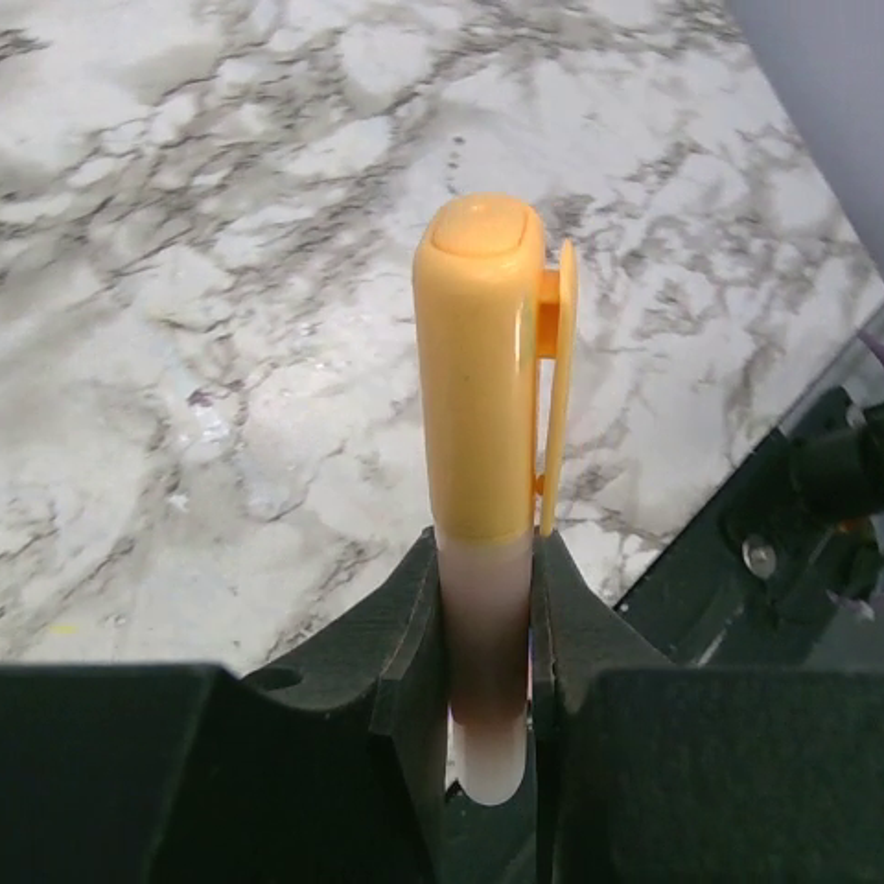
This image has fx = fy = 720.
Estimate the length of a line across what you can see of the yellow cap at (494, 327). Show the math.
True size ≈ 4.5 cm
Opposite edges: (494, 196), (494, 542)
Apparent size = 542 − 196 = 346 px
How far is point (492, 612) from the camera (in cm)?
10.5
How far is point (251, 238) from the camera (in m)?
0.35
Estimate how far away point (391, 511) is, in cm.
35.2
